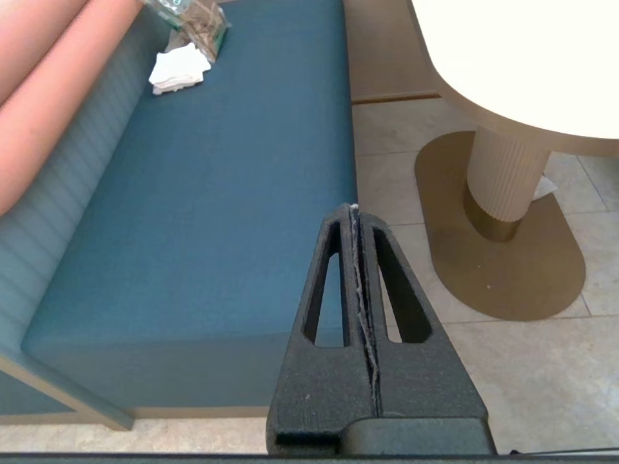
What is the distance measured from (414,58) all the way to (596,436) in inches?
50.10

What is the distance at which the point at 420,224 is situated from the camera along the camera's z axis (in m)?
1.231

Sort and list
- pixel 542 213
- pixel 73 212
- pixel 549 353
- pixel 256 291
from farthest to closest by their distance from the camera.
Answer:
pixel 542 213 → pixel 549 353 → pixel 73 212 → pixel 256 291

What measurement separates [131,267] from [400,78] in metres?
1.298

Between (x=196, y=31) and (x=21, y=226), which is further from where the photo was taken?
(x=196, y=31)

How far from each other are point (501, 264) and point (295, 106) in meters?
0.684

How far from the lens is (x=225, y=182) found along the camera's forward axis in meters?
0.769

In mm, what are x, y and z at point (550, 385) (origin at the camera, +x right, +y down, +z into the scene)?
(534, 339, 907)

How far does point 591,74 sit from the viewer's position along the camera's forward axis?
1.272ft

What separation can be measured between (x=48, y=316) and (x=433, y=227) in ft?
3.178

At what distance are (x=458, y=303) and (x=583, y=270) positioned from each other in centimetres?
34.4

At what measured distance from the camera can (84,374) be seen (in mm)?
680

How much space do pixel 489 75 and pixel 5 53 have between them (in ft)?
2.126

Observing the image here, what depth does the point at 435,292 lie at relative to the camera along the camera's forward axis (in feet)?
3.564

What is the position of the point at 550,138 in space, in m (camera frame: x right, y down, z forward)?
(0.202, -0.079, 0.347)

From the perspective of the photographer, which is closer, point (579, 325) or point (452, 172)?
point (579, 325)

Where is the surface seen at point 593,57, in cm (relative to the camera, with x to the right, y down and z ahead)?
(27.9, -17.1, 40.5)

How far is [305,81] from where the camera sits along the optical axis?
961 millimetres

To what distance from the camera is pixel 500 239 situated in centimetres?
115.2

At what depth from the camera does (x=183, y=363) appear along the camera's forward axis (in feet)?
2.107

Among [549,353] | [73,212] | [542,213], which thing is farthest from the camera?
[542,213]

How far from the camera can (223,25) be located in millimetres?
1172

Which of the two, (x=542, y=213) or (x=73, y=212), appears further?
(x=542, y=213)
